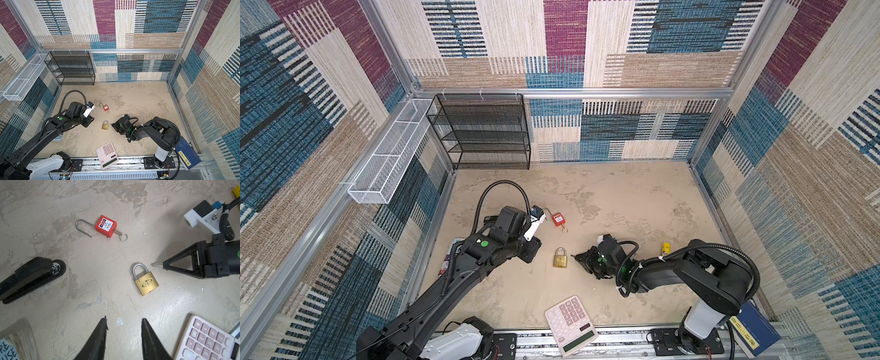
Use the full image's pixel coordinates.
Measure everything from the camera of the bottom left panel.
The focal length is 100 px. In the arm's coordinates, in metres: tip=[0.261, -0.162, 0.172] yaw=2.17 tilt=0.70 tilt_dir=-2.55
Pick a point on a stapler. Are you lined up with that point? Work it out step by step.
Stapler: pixel (26, 278)
Where the gripper would land if lowered straight down: (122, 304)
Error right in the picture ≈ -0.194 m
Error up in the picture ≈ 0.053 m
Picture right, in the arm's axes = (cos(yaw), sin(yaw)) = (cos(2.17), sin(2.17)) = (-0.564, 0.826)
Picture up, in the arm's axes = (-sin(yaw), cos(yaw)) = (-0.826, -0.564)
Move = error right × picture right + error up × picture up = -0.194 × (-0.564, 0.826) + 0.053 × (-0.826, -0.564) = (0.066, -0.190) m
New position = tip + move = (0.261, -0.162) + (0.066, -0.190) = (0.327, -0.352) m
Distance to move = √(0.066² + (-0.190)²) = 0.201 m
Lined up (within 0.02 m)? 0.201 ≥ 0.02, so no
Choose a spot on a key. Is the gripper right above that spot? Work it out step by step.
Key: pixel (156, 265)
Where the gripper would land if lowered straight down: (122, 304)
Error right in the picture ≈ 0.091 m
Error up in the picture ≈ 0.094 m
Picture right, in the arm's axes = (cos(yaw), sin(yaw)) = (cos(2.17), sin(2.17)) = (-0.564, 0.826)
Picture up, in the arm's axes = (-sin(yaw), cos(yaw)) = (-0.826, -0.564)
Move = error right × picture right + error up × picture up = 0.091 × (-0.564, 0.826) + 0.094 × (-0.826, -0.564) = (-0.129, 0.022) m
New position = tip + move = (0.261, -0.162) + (-0.129, 0.022) = (0.132, -0.140) m
Distance to move = √((-0.129)² + 0.022²) = 0.131 m
Lined up (within 0.02 m)? 0.131 ≥ 0.02, so no
